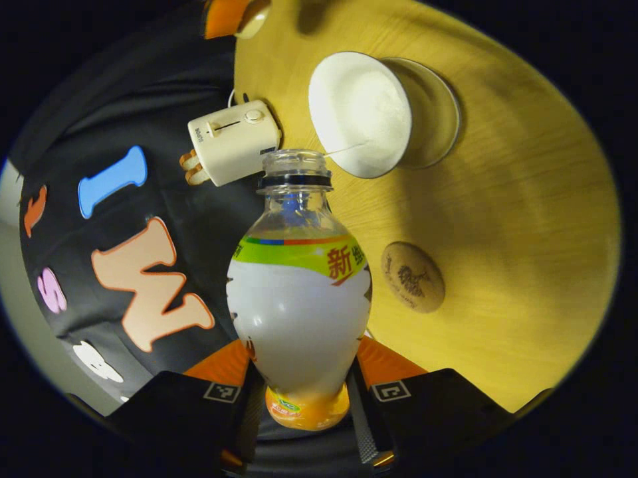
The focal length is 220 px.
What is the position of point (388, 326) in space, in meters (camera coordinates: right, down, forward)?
(0.145, 0.202, 0.388)

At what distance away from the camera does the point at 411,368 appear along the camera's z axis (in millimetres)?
79

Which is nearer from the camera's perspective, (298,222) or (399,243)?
(298,222)

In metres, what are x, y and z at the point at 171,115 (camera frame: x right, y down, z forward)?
(-0.513, -0.507, 0.498)

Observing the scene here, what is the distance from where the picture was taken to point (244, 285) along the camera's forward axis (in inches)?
2.97

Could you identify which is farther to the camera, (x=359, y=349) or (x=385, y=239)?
(x=385, y=239)

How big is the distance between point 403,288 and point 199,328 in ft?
1.956

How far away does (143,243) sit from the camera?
482 mm

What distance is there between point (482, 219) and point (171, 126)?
84.7 centimetres

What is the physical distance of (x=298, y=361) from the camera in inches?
2.98

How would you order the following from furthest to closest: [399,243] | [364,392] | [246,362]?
[399,243] → [246,362] → [364,392]

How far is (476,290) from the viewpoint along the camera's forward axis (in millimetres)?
163

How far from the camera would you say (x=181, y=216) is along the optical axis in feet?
1.768

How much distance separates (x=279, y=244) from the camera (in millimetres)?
78

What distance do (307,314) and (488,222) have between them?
0.512ft

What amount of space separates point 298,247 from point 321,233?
0.042 feet

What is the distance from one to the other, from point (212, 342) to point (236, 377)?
63.1 cm

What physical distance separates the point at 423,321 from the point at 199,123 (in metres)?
0.565

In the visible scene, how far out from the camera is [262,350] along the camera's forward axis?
0.076m

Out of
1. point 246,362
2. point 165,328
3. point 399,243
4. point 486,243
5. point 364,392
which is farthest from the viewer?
point 165,328

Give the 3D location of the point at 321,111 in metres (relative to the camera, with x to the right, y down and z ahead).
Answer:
(0.004, -0.124, 0.152)

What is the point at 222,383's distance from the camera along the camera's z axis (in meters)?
0.065

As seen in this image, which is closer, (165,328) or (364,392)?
(364,392)
